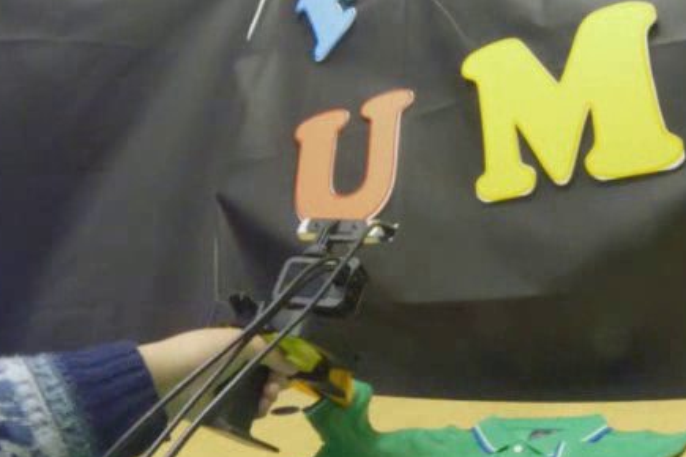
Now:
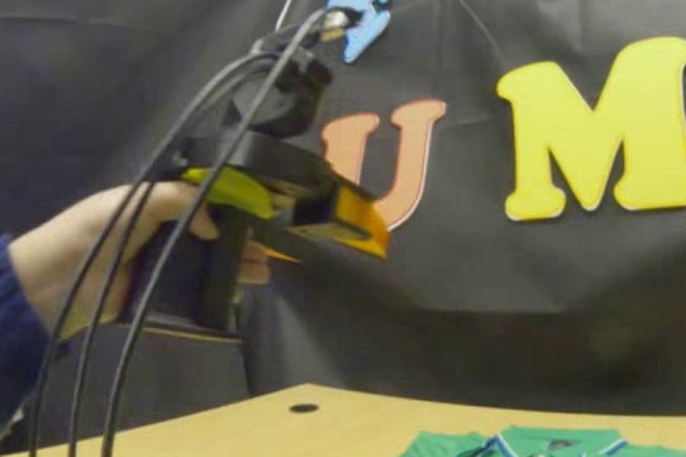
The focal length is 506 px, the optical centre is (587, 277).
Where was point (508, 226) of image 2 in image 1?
[480, 209]
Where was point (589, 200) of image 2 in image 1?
[560, 175]
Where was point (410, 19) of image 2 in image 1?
[376, 13]
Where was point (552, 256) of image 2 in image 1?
[527, 236]
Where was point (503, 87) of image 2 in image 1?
[467, 68]
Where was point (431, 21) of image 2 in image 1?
[396, 13]
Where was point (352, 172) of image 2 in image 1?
[325, 169]
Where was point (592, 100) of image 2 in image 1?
[556, 71]
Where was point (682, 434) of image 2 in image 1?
[673, 417]
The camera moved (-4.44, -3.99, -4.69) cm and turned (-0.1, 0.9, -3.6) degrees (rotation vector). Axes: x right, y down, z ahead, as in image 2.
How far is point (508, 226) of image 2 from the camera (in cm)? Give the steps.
In image 1: (480, 209)
Lens distortion: too large to triangulate
Estimated depth ≈ 85.0 cm
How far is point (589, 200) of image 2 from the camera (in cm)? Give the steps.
In image 1: (560, 175)
Lens distortion: too large to triangulate
Estimated depth ≈ 79.4 cm
